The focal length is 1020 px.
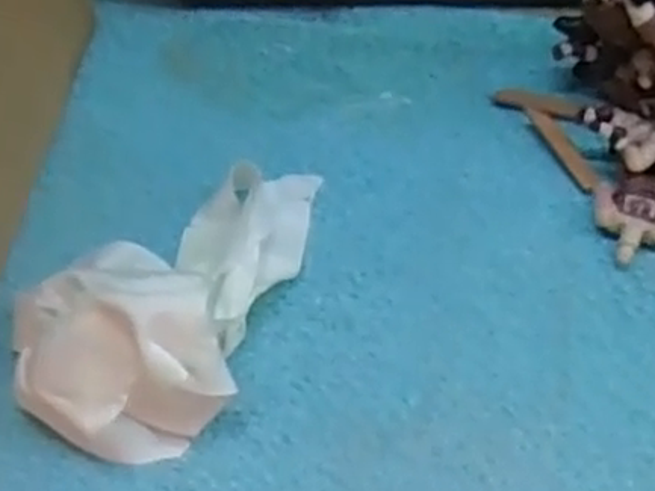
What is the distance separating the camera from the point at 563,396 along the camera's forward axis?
36.2cm

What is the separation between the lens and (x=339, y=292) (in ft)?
1.280

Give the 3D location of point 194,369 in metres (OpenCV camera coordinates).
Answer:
(-0.043, 0.040, 0.326)

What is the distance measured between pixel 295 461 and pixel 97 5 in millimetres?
249

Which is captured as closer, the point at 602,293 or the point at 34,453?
the point at 34,453

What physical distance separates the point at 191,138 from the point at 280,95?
45mm

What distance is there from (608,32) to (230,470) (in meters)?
0.225

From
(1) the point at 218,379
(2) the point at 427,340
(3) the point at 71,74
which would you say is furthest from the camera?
(3) the point at 71,74

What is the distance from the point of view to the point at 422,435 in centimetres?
35.4

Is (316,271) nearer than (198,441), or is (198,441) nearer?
(198,441)

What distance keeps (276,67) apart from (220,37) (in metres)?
0.033

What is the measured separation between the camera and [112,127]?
0.443 m

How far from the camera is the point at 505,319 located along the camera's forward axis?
0.381 meters

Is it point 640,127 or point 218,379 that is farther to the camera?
point 640,127

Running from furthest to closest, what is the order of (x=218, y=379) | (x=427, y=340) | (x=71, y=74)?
(x=71, y=74) > (x=427, y=340) > (x=218, y=379)

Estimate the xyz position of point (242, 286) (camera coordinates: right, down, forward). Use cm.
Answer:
(-3.1, 1.5, 37.1)

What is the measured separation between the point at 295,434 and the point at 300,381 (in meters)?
0.020

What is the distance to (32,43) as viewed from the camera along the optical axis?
402 mm

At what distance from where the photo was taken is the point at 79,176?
425 mm

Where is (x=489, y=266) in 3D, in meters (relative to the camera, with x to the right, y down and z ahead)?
(0.063, 0.008, 0.394)

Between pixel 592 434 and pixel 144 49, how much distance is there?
26.5cm

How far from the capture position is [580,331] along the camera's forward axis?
37.8 cm

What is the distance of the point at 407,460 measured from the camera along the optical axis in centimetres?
34.8
